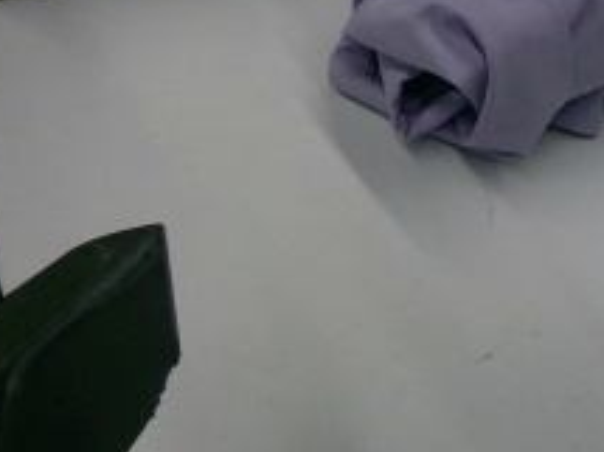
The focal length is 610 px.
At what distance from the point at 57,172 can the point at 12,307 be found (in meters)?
0.195

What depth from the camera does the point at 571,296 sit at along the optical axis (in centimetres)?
19.6

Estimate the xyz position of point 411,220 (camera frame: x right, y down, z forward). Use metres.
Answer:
(0.041, -0.002, 0.224)

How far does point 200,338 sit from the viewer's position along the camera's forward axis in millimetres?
201

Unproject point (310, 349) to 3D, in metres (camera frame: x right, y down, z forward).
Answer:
(0.003, 0.039, 0.195)

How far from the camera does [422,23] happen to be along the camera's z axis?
0.663 ft

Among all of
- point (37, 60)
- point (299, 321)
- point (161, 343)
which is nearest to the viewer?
point (161, 343)

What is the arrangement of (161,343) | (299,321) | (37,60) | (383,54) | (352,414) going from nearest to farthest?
(161,343), (352,414), (299,321), (383,54), (37,60)

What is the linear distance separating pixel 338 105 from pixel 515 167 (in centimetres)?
8.1

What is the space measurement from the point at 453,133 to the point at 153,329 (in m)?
0.183

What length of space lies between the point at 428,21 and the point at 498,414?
129 millimetres

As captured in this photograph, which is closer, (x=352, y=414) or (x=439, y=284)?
(x=352, y=414)

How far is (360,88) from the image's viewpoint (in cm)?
26.1

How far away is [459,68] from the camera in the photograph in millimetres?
198

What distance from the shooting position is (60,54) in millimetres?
303

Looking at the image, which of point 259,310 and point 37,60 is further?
point 37,60

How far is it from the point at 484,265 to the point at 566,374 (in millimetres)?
47

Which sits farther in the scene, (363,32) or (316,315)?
(363,32)

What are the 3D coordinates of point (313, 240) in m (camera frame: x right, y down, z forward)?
(0.005, 0.005, 0.222)

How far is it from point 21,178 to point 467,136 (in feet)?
0.559

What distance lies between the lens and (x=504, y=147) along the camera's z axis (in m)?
0.218

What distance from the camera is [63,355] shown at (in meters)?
0.068

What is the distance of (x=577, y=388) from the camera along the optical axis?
17.6cm
